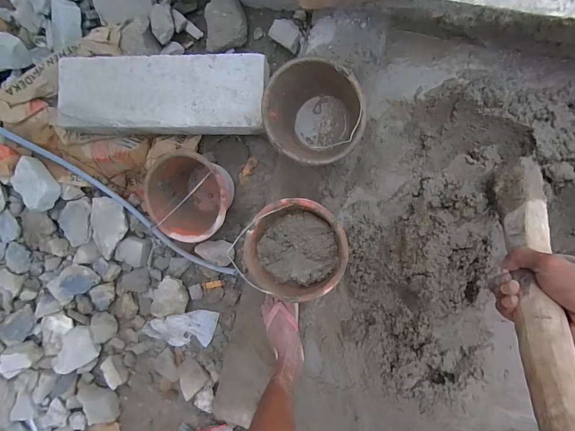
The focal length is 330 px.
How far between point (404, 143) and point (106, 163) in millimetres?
893

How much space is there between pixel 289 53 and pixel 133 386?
114.8cm

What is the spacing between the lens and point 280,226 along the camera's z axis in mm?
796

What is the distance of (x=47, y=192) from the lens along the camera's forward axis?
1000 millimetres

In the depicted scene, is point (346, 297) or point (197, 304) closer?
point (346, 297)

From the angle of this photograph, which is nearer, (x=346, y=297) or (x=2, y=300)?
(x=346, y=297)

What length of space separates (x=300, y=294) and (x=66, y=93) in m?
0.843

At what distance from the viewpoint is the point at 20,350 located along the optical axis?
1044 millimetres

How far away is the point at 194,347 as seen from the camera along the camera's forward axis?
3.400 ft

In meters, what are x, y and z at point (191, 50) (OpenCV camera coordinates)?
(-0.295, -0.507, 1.021)

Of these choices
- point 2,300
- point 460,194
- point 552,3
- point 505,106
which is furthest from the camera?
point 2,300

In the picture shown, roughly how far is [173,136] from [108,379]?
2.604 ft

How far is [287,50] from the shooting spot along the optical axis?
94.0 centimetres

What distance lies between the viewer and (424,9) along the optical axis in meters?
0.783

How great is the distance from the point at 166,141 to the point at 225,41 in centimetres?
32.8

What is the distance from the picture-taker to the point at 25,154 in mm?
1033

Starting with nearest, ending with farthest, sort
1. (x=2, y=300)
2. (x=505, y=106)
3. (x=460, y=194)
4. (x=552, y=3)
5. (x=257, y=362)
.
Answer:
(x=460, y=194) < (x=552, y=3) < (x=505, y=106) < (x=257, y=362) < (x=2, y=300)

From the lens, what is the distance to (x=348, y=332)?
923 mm

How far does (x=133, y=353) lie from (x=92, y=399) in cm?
20.2

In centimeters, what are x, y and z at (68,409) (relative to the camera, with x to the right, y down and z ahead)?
(-70.6, 62.5, 107.2)

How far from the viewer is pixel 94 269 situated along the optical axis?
3.427ft

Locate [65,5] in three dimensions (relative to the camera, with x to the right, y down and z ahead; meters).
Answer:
(-0.671, -0.636, 1.008)
